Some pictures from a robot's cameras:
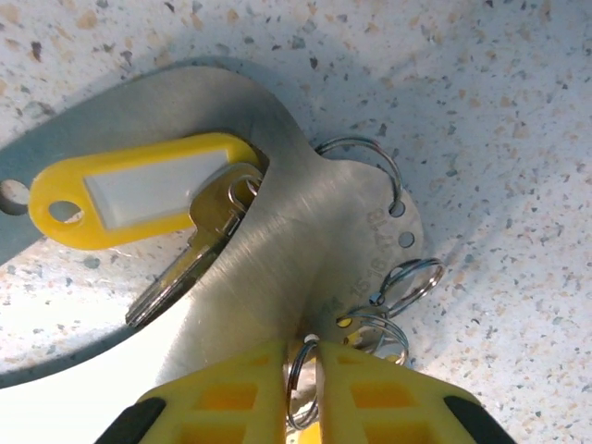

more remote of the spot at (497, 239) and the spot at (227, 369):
the spot at (497, 239)
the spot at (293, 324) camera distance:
0.100 metres
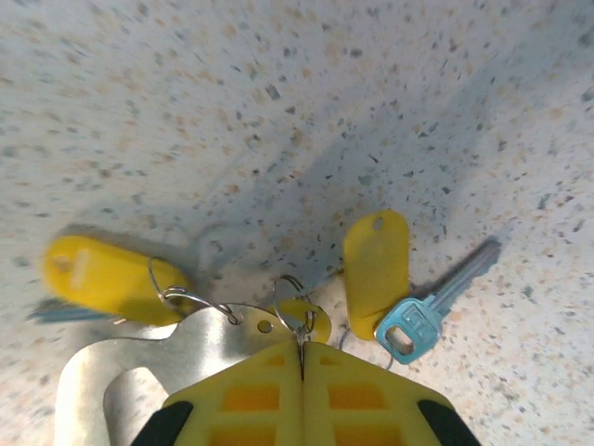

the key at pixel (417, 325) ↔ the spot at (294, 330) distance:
0.044 metres
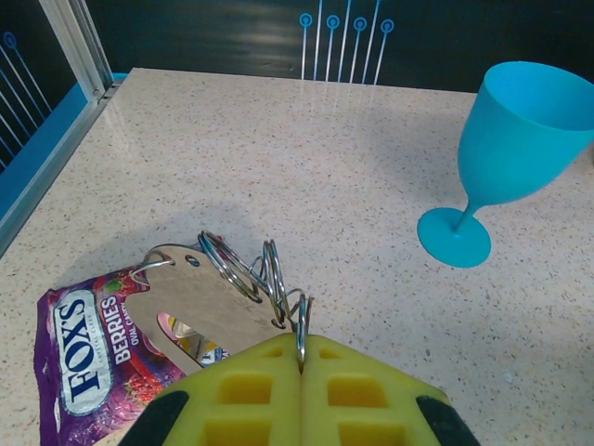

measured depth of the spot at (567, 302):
0.331 metres
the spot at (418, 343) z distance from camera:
0.302 metres
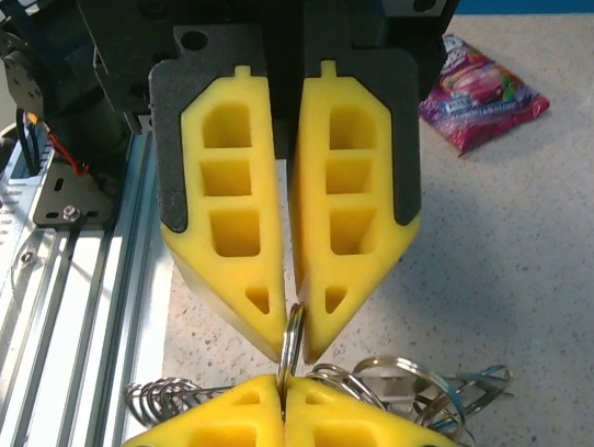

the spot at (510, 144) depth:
0.456 metres
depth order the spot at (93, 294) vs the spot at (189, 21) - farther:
the spot at (93, 294)
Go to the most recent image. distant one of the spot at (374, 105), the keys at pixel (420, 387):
the keys at pixel (420, 387)
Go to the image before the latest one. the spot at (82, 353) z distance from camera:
0.263 metres
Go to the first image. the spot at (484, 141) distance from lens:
0.100 metres
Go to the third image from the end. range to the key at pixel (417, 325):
0.124 metres
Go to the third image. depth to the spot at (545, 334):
0.310 metres
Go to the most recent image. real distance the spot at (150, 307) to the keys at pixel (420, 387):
0.210 metres
